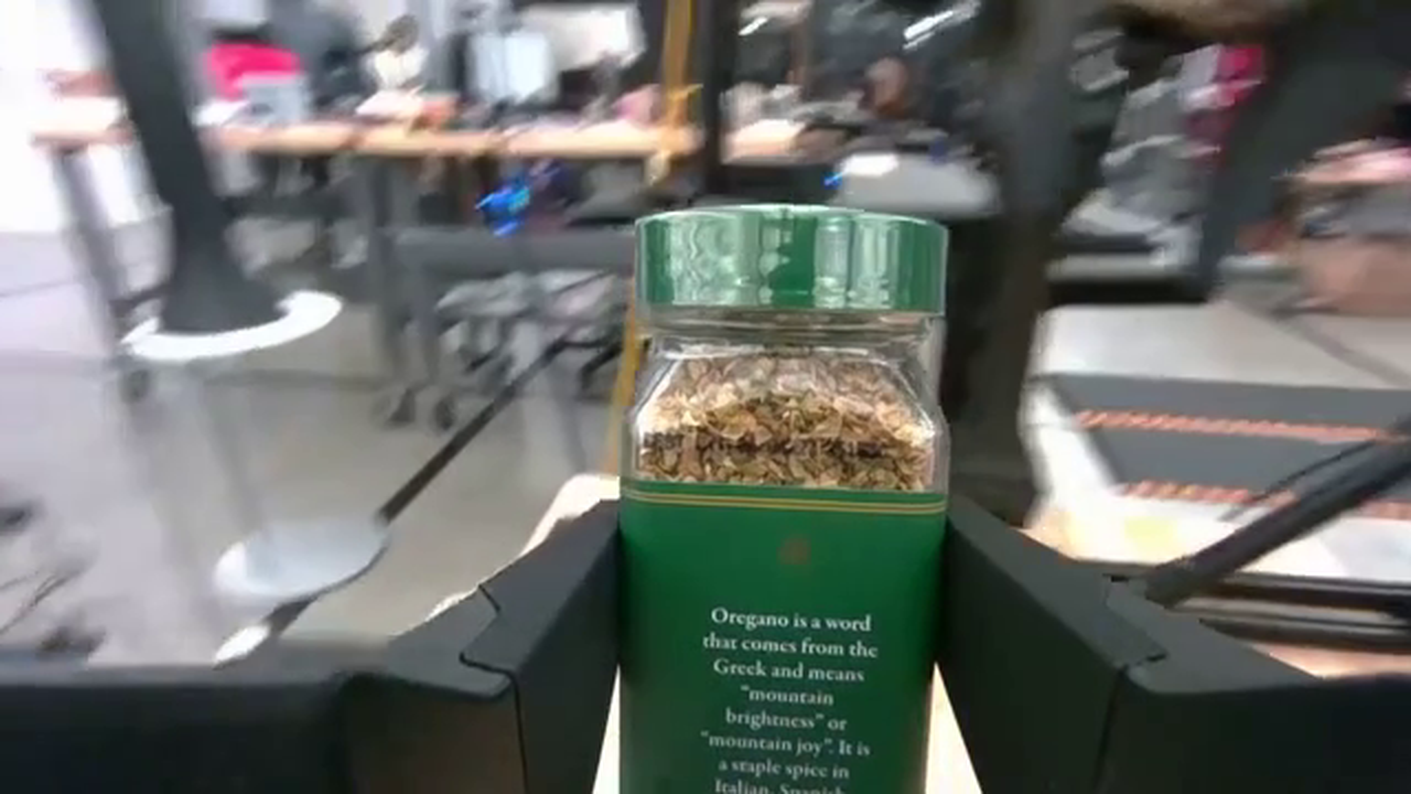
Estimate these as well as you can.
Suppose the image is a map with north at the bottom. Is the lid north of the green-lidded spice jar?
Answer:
No.
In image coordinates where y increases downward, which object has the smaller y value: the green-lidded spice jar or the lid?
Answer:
The lid.
